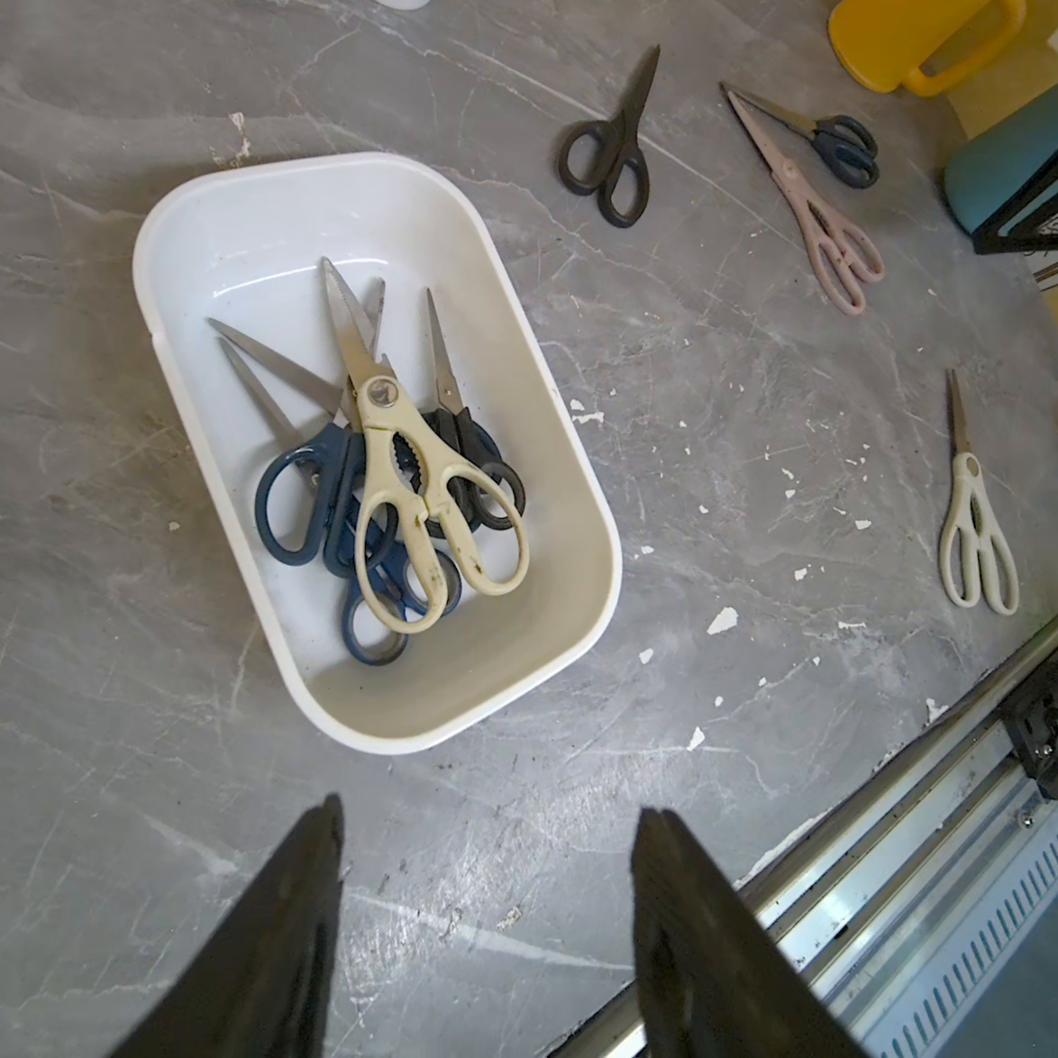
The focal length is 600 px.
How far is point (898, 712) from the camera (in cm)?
41.5
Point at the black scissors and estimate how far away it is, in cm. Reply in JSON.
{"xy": [616, 132], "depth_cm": 43.5}
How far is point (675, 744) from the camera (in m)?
0.349
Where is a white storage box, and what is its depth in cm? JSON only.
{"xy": [238, 233], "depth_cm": 29.0}
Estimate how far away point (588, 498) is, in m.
0.292
